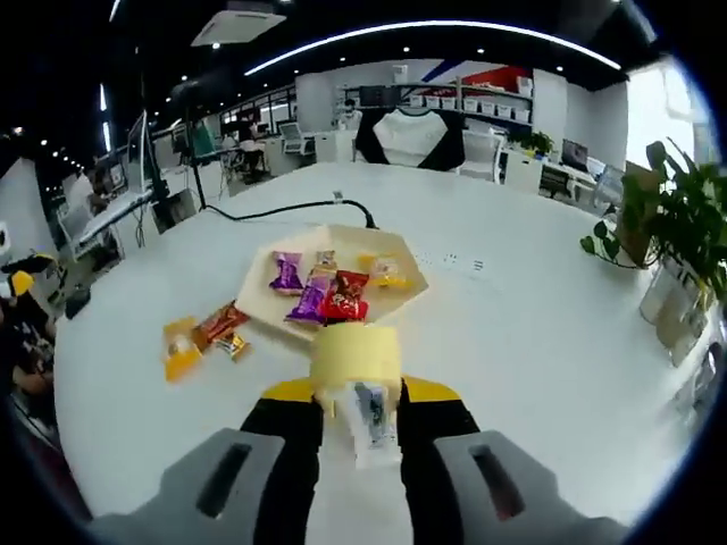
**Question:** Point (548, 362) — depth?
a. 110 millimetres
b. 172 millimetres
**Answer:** b

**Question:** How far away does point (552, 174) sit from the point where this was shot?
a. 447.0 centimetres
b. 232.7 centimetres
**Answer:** b

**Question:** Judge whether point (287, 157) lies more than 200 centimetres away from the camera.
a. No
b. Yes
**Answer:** b

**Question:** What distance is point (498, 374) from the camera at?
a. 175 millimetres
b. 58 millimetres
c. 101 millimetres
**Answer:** a

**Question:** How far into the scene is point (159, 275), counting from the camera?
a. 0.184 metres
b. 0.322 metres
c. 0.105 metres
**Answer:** b

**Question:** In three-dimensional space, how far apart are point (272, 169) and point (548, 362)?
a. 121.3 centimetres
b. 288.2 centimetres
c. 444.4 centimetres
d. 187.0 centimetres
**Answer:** c

